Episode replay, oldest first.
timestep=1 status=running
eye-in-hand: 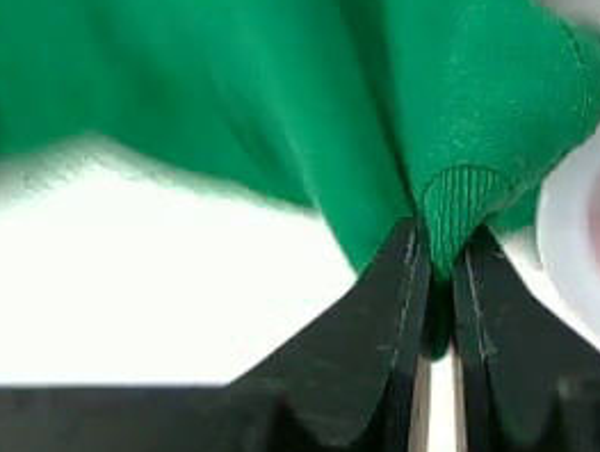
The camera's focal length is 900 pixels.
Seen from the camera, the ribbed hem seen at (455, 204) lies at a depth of 13 cm.
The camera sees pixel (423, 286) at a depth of 11 cm.
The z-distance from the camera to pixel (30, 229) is 39 cm.
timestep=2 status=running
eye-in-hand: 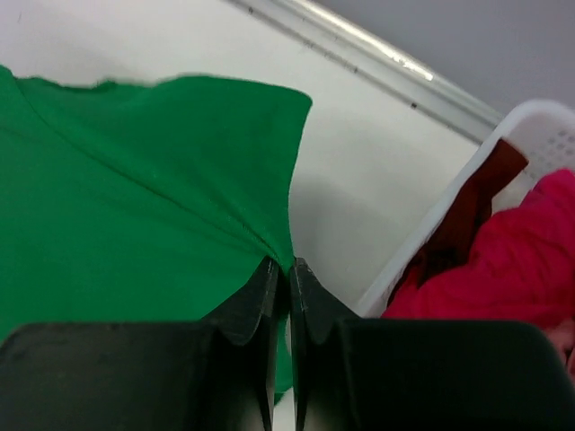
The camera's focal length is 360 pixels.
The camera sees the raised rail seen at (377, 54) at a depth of 48 cm.
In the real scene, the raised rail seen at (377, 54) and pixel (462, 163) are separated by 19 cm, point to point.
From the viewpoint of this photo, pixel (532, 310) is 33 cm away.
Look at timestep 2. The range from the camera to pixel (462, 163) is 45 cm.
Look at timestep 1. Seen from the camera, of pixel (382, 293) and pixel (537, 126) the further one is pixel (537, 126).
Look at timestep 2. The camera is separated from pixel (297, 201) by 46 cm.
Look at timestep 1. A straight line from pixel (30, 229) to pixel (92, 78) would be 8 cm long.
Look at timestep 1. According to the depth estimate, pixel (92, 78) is 34 cm from the camera.
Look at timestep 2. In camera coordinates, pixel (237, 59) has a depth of 50 cm.
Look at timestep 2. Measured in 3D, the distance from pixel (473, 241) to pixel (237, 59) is 39 cm.
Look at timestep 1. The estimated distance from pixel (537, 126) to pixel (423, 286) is 4 cm.
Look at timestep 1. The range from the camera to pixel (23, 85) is 35 cm.
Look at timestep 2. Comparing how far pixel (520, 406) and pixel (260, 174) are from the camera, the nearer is pixel (520, 406).
